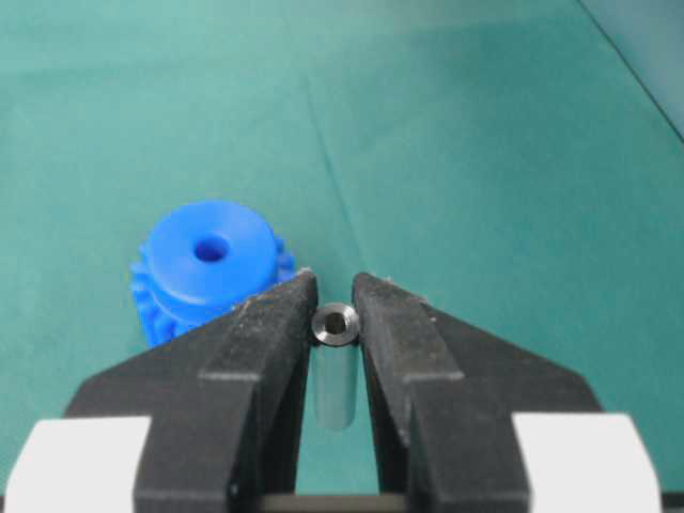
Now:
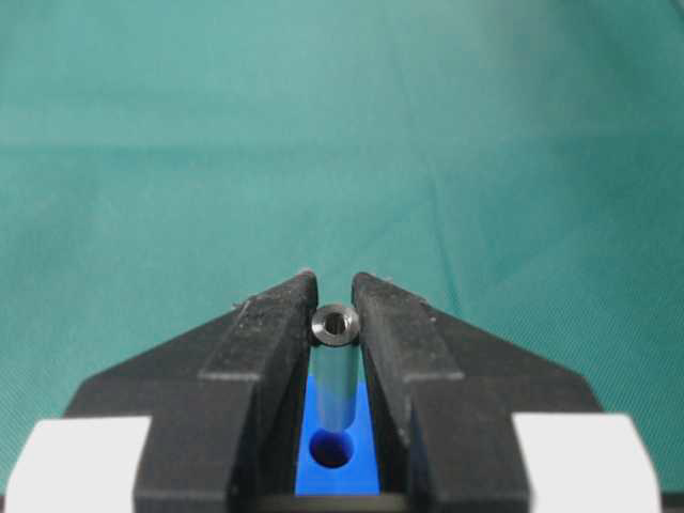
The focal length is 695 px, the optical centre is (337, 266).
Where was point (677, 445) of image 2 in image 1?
[515, 248]
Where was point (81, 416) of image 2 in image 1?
on the gripper
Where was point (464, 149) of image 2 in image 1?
[333, 48]
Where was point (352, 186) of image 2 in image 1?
[235, 85]
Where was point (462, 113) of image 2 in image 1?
[330, 21]
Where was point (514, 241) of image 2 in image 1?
[378, 114]
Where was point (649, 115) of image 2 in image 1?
[494, 9]
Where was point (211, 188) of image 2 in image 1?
[111, 97]
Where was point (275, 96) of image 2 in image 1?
[163, 22]
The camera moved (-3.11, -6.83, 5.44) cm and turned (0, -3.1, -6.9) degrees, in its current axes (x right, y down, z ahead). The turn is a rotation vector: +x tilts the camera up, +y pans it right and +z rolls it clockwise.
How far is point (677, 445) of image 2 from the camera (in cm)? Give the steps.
In image 1: (515, 248)
Lens distortion: small
Without the rotation = (515, 248) rotated by (0, 3.1, 6.9) degrees = (556, 272)
Parallax in y = 272 - 445 = -173 px
Pixels from centre = 272 - 266 = 6 px
Depth = (focal length · move down - pixels from centre · move ahead) / parallax = (695 · (-6.83) - 6 · 5.44) / (-173) = (-4746.85 - 32.64) / (-173) = -4779.49 / (-173) = 27.6 cm
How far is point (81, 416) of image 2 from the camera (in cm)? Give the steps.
In image 1: it moves with the camera, so can't triangulate
Depth ≈ 7.9 cm
